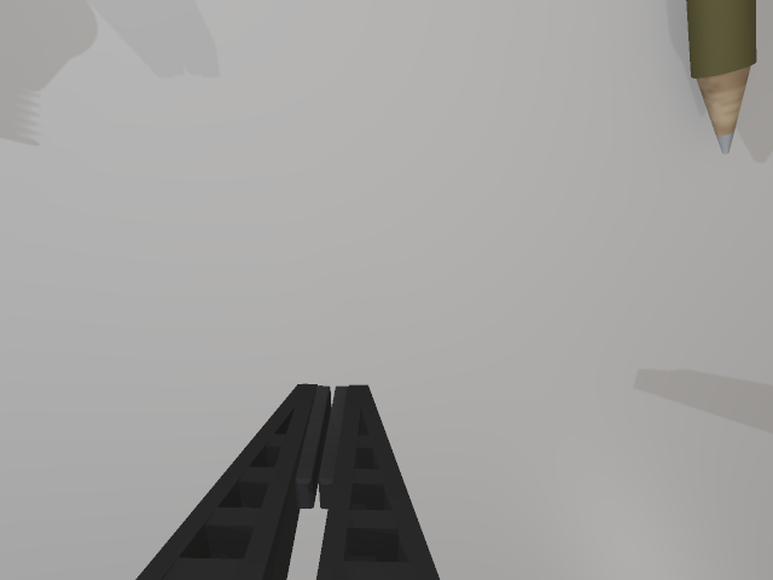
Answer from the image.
The horizontal offset in the image from the tool tip to pixel (734, 547) is 11.7 centimeters right.
Measured along the approach axis, the fingertips are short of pixel (734, 547) by 3.8 centimeters.
With the gripper as reference, pixel (733, 544) sits to the right.
